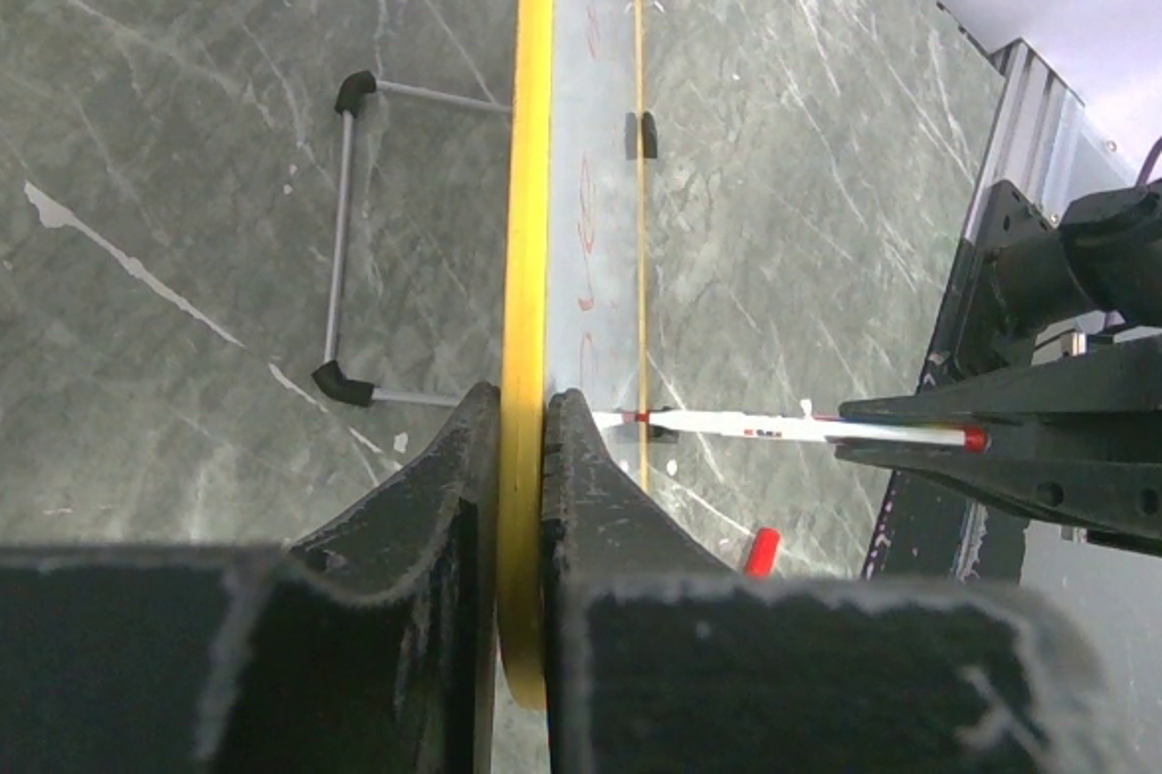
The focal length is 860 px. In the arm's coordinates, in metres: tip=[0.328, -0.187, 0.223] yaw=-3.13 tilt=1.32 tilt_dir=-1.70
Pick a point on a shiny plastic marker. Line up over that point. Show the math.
Shiny plastic marker: pixel (816, 428)
Going straight down, the gripper lands at: (276, 539)
Gap right in the picture ≈ 0.178 m
Gap up in the picture ≈ 0.042 m
Picture right, in the arm's axes = (cos(yaw), sin(yaw)) = (cos(-3.13), sin(-3.13)) = (-1.000, -0.012)
Picture up, in the arm's axes = (-sin(yaw), cos(yaw)) = (0.012, -1.000)
Move = gap right × picture right + gap up × picture up = 0.178 × (-1.000, -0.012) + 0.042 × (0.012, -1.000) = (-0.177, -0.044) m
Target = tip + move = (0.328, -0.187) + (-0.177, -0.044) = (0.151, -0.231) m
Distance to move = √((-0.177)² + (-0.044)²) = 0.182 m
Lined up before moving (within 0.02 m)? 0.182 ≥ 0.02, so no
